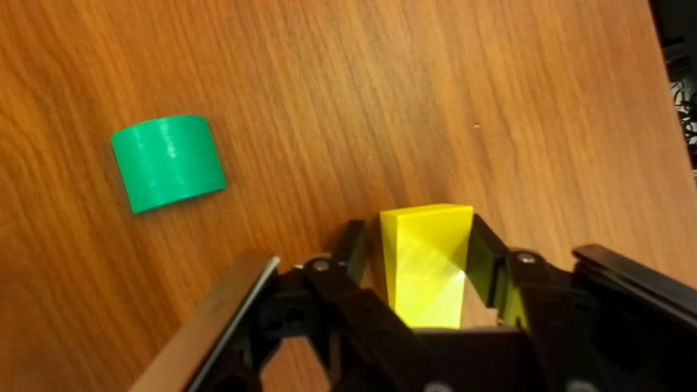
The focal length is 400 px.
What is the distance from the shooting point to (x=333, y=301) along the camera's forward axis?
100mm

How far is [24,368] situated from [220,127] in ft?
0.38

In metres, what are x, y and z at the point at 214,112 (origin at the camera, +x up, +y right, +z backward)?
(0.034, -0.054, -0.160)

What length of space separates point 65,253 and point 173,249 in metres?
0.04

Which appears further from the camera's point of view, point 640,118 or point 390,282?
point 640,118

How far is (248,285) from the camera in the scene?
0.11 meters

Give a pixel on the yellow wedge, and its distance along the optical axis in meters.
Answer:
(433,267), 0.160 meters

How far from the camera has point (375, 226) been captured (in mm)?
171

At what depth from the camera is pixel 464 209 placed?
0.517 ft

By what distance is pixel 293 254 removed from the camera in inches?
6.52

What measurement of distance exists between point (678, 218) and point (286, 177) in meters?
0.20

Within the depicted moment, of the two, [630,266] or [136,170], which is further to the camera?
[136,170]

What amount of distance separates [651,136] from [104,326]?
0.26 m

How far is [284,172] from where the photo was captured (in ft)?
0.54

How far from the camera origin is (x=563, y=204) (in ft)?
0.61

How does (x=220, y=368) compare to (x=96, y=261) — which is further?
(x=96, y=261)

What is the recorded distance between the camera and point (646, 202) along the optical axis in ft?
0.65

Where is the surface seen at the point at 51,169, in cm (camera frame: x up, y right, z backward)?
(1.1, -11.3, -15.1)
